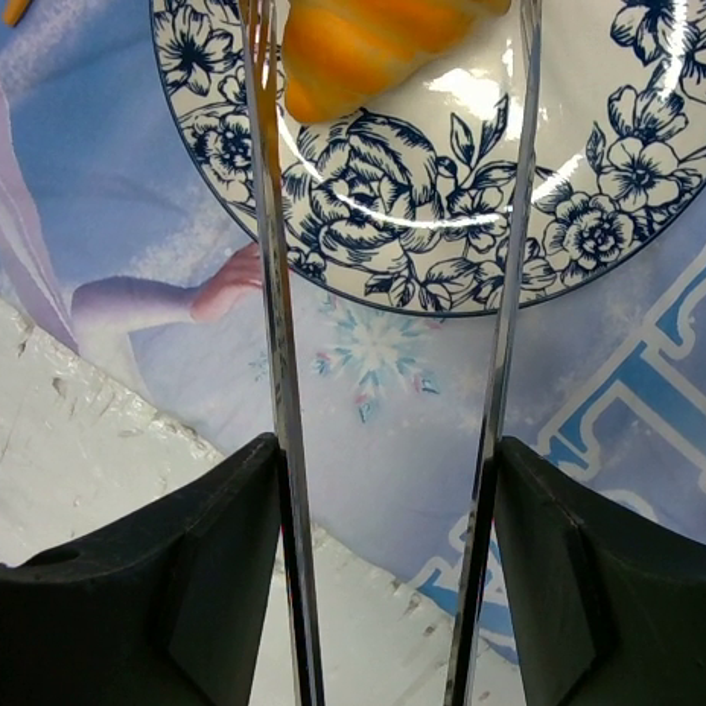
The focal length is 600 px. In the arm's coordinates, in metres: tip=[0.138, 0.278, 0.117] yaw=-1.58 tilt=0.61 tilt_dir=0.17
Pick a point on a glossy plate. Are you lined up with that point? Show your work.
Glossy plate: at (575, 228)
Where the gripper would land if it went straight down: (423, 344)
Error right in the picture ≈ 0.059 m
Error up in the picture ≈ 0.049 m
Picture right, in the arm's axes = (cos(yaw), sin(yaw)) = (cos(-1.58), sin(-1.58)) = (-0.009, -1.000)
Picture up, in the arm's axes = (-sin(yaw), cos(yaw)) = (1.000, -0.009)
Move = error right · picture right + error up · picture up = 0.059 · (-0.009, -1.000) + 0.049 · (1.000, -0.009) = (0.048, -0.059) m
New position = tip + move = (0.138, 0.278) + (0.048, -0.059) = (0.186, 0.219) m
Distance to move = √(0.048² + (-0.059)²) = 0.076 m
Lined up (within 0.02 m)? 0.076 ≥ 0.02, so no
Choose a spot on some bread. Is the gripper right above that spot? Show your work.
Bread: at (376, 46)
Where the gripper would land if it went straight down: (423, 344)
Error right in the picture ≈ -0.012 m
Error up in the picture ≈ 0.107 m
Picture right, in the arm's axes = (cos(yaw), sin(yaw)) = (cos(-1.58), sin(-1.58)) = (-0.009, -1.000)
Picture up, in the arm's axes = (-sin(yaw), cos(yaw)) = (1.000, -0.009)
Move = error right · picture right + error up · picture up = -0.012 · (-0.009, -1.000) + 0.107 · (1.000, -0.009) = (0.107, 0.011) m
New position = tip + move = (0.138, 0.278) + (0.107, 0.011) = (0.245, 0.289) m
Distance to move = √(0.107² + 0.011²) = 0.108 m
Lined up (within 0.02 m)? 0.108 ≥ 0.02, so no
